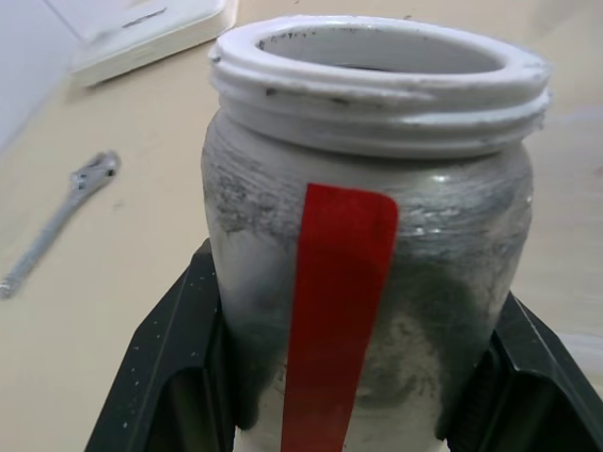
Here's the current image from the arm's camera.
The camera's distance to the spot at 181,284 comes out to 3in.
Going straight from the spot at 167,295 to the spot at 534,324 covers 2in.
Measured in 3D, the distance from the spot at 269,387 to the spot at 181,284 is 1in.
